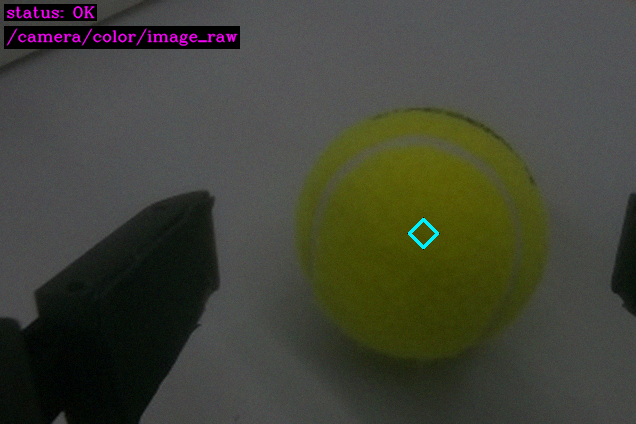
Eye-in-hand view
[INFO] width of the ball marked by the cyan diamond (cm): 5.9
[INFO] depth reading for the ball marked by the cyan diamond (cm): 9.5
